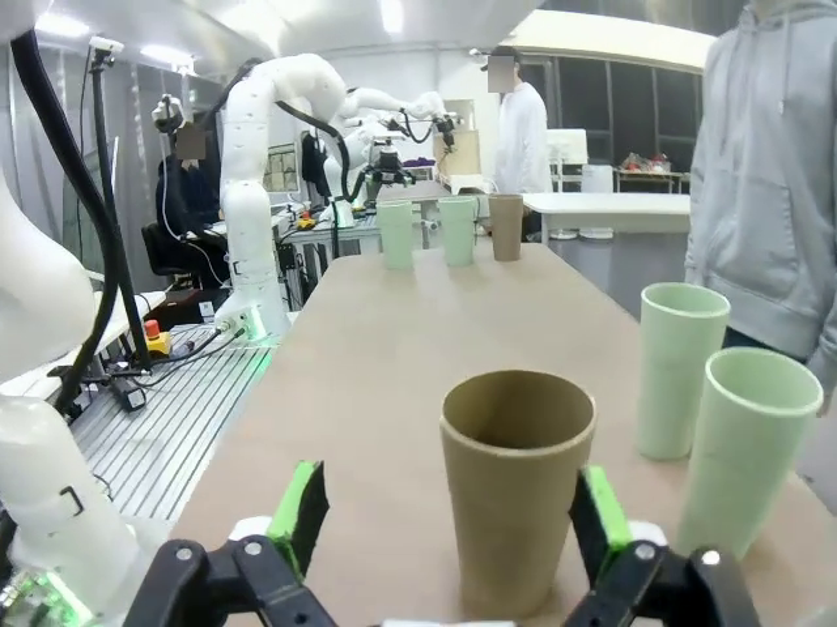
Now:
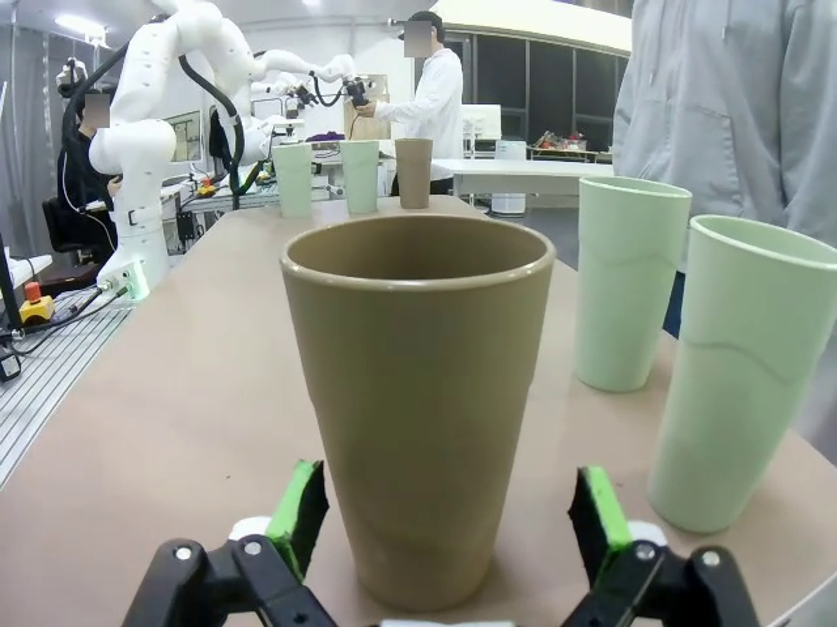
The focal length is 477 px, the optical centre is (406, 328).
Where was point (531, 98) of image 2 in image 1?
[615, 120]
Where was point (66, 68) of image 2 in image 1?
[161, 104]
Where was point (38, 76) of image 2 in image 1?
[129, 105]
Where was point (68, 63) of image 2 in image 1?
[163, 99]
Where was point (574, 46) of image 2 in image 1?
[654, 65]
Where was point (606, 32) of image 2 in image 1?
[683, 50]
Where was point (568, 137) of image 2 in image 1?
[652, 159]
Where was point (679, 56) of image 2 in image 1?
[745, 126]
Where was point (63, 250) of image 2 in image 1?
[162, 273]
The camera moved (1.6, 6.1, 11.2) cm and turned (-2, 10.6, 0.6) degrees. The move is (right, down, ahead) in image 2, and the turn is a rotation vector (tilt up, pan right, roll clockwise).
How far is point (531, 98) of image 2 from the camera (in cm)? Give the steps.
Match in image 1: (615, 120)
Lens distortion: too large to triangulate
Estimated depth ≈ 477.8 cm
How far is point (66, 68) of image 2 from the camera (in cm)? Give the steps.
Match in image 1: (161, 104)
Lens distortion: too large to triangulate
Estimated depth ≈ 170.8 cm
